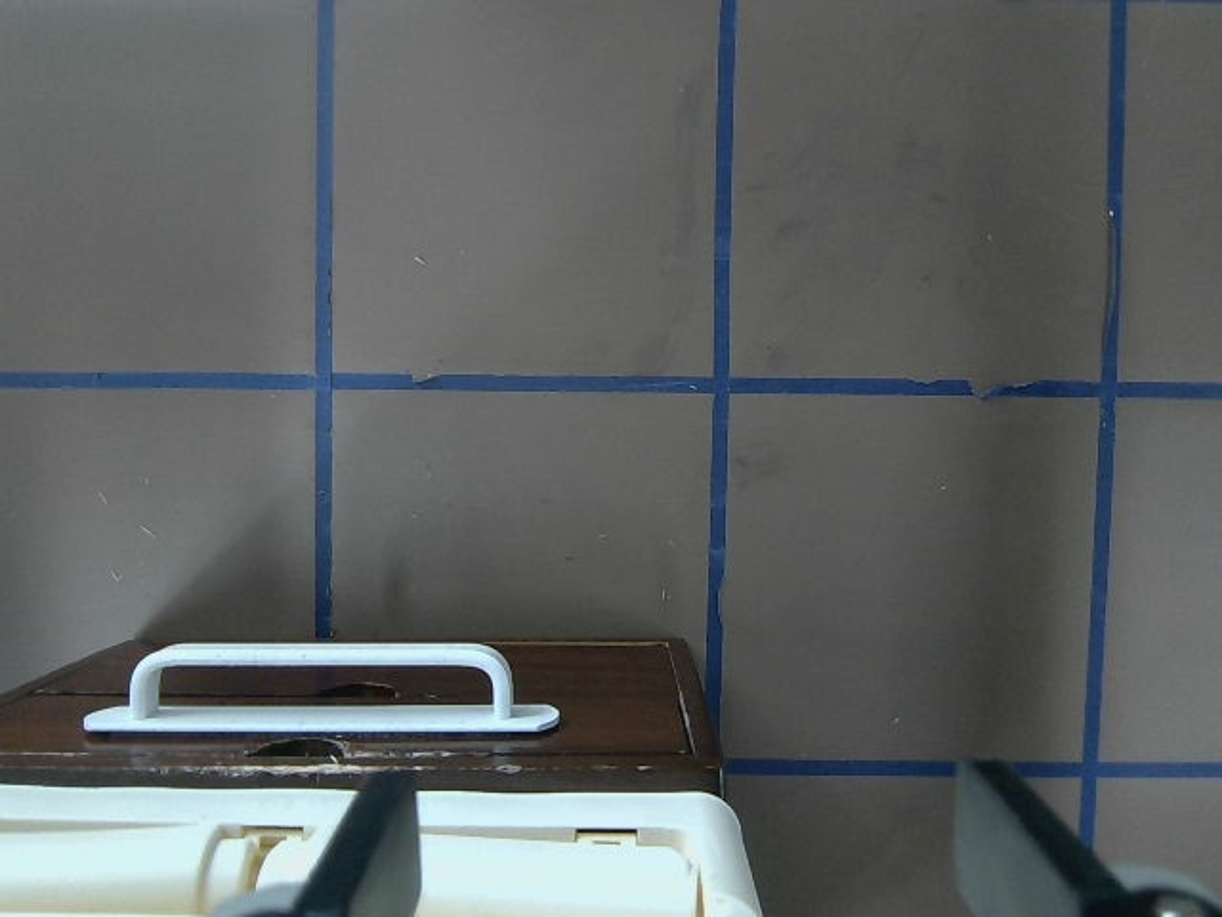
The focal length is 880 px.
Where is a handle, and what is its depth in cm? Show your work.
Pixel: (142, 715)
Edges: (130, 686), (512, 686)
Size in pixels = 512 - 130 = 382 px
Actual size ≈ 16.6 cm
Depth = focal length · actual size / size in pixels = 880 · 16.6 / 382 = 38.2 cm
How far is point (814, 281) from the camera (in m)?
0.537
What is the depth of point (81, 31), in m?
0.531
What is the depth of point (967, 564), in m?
0.544
